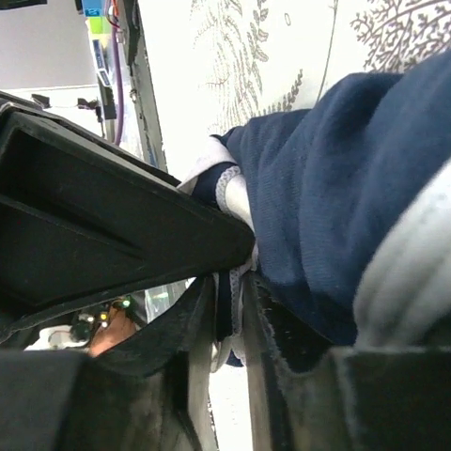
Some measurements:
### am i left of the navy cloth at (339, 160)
Yes

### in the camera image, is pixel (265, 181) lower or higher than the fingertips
Higher

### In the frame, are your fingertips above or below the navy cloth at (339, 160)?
Below

